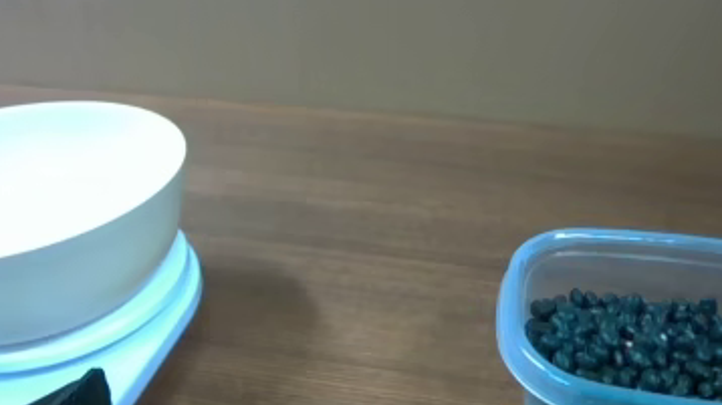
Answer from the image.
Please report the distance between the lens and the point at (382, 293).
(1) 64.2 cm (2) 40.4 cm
2
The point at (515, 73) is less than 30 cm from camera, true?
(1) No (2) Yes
1
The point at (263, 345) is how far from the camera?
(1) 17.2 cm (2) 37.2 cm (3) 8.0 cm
2
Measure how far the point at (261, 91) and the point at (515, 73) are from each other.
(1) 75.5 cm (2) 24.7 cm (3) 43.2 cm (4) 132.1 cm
2
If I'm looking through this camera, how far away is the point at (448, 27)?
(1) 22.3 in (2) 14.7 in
1
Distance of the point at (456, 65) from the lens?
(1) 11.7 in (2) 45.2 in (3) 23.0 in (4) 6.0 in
3
